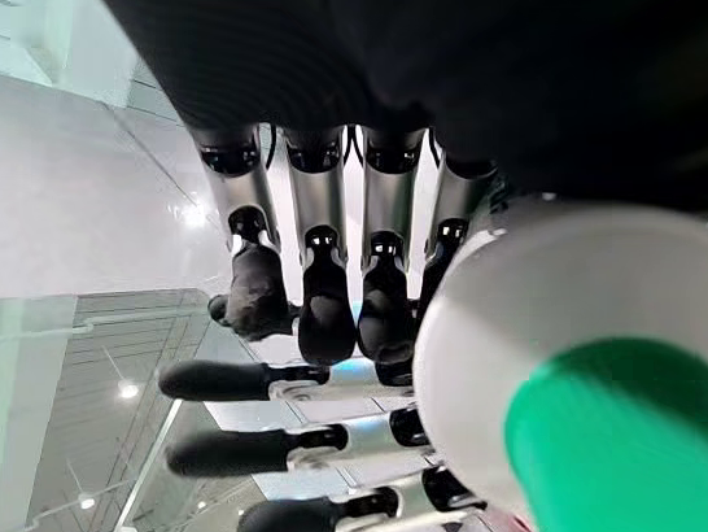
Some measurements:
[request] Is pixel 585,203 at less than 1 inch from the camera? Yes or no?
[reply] No
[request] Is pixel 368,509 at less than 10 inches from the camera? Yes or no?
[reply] Yes
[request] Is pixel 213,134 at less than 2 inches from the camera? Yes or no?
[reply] No
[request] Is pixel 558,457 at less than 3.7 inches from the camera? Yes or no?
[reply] Yes
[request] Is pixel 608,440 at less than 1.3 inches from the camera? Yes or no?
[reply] No
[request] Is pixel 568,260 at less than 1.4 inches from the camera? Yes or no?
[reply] No
